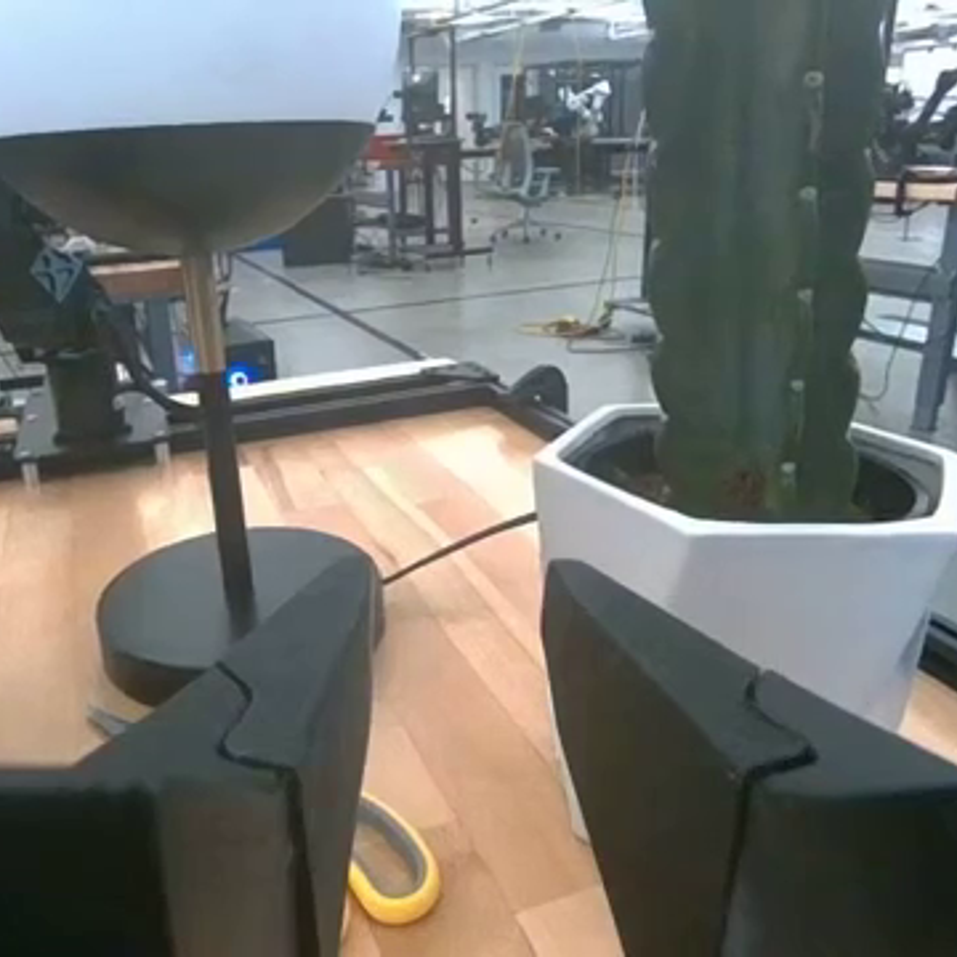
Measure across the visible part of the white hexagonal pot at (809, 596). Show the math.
Physical size ≈ 12.6 cm
Edges: (536, 467), (931, 593)
Apparent size = √((931 − 536)² + (593 − 467)²) = 415 px
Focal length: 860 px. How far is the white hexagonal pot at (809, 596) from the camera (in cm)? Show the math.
Distance from the camera = focal length × physical size ÷ apparent size = 860 × 12.6 ÷ 415 = 26.1 cm
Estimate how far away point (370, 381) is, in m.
0.875
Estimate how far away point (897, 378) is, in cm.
346.0
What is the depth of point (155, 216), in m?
0.335
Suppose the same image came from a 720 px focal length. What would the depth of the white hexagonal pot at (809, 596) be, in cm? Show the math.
Distance from the camera = focal length × physical size ÷ apparent size = 720 × 12.6 ÷ 415 = 21.9 cm
